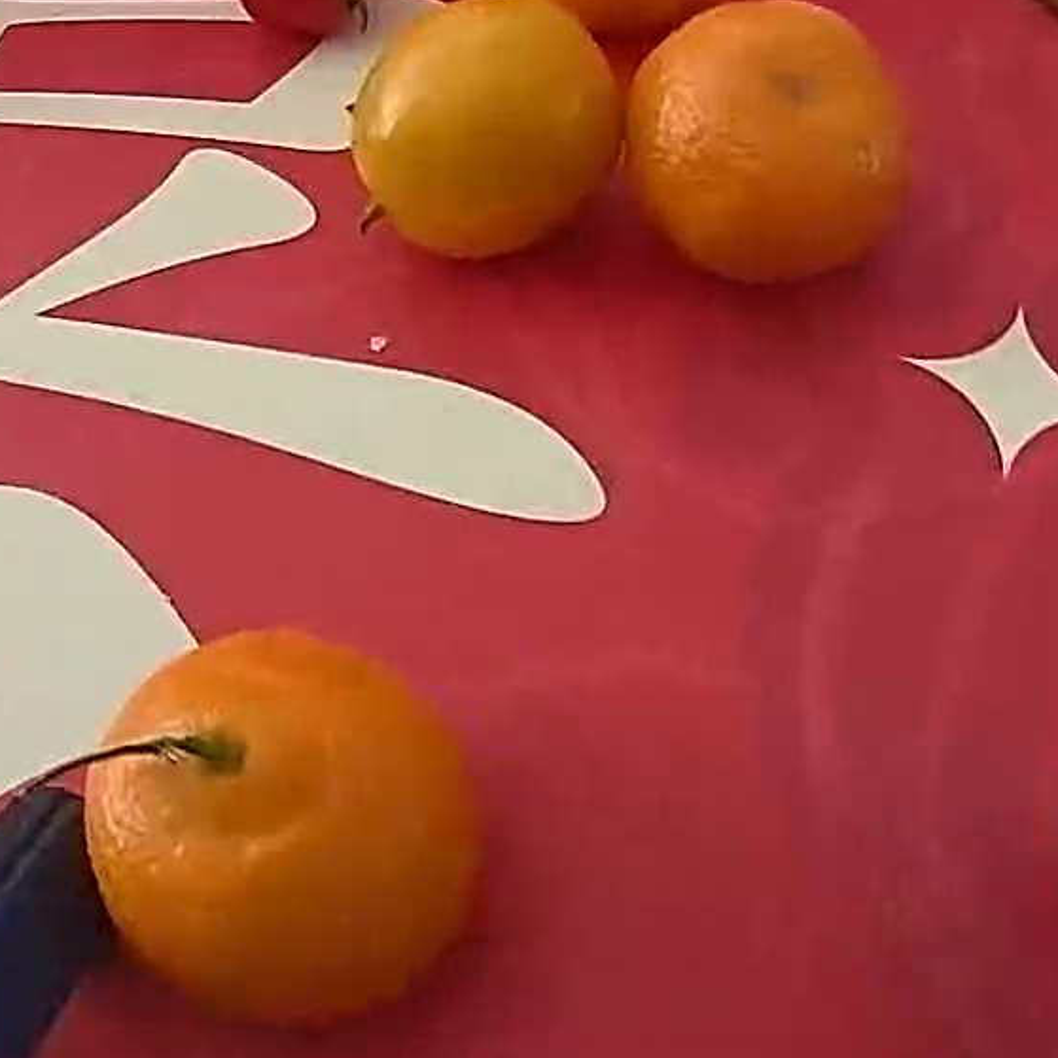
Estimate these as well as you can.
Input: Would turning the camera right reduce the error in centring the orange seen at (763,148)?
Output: yes
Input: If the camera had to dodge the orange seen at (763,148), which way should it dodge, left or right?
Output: left
